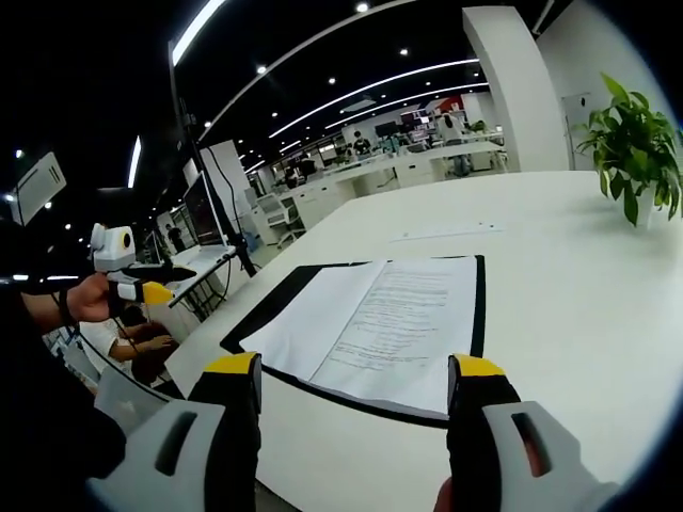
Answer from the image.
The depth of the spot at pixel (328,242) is 74.3 centimetres.
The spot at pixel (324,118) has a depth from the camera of 517.5 centimetres.
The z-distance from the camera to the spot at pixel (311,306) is 43.7 centimetres.
